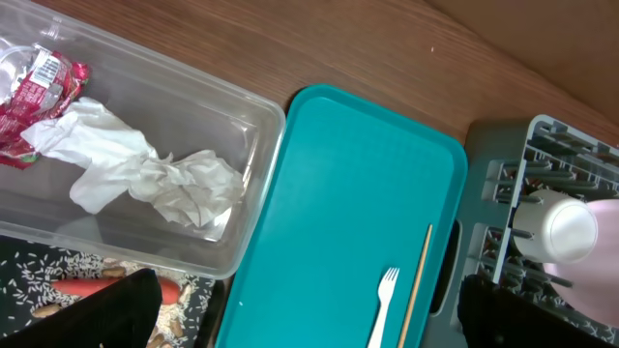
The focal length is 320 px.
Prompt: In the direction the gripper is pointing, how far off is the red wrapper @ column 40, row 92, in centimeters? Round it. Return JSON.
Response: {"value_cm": 23}

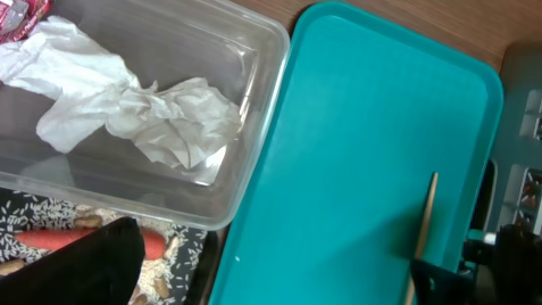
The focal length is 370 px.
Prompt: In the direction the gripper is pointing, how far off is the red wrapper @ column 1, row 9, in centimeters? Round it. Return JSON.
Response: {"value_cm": 23}

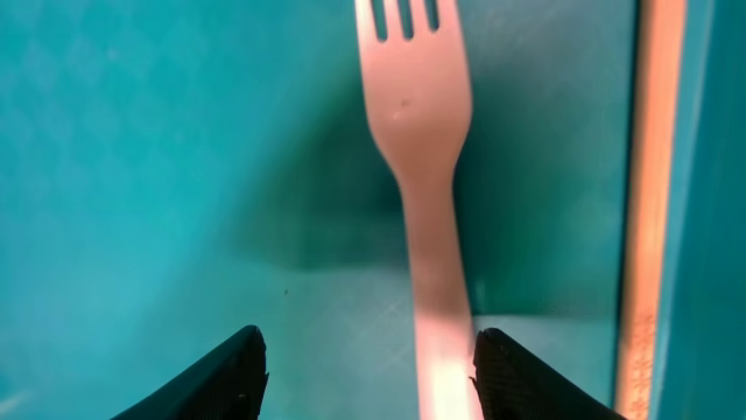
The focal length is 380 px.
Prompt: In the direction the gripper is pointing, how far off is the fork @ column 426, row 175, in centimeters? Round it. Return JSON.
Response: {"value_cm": 2}

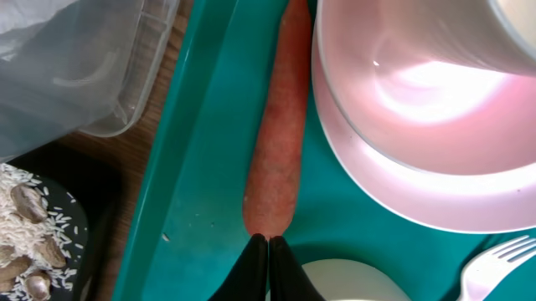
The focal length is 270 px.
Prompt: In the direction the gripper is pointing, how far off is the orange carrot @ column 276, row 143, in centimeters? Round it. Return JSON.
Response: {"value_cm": 5}

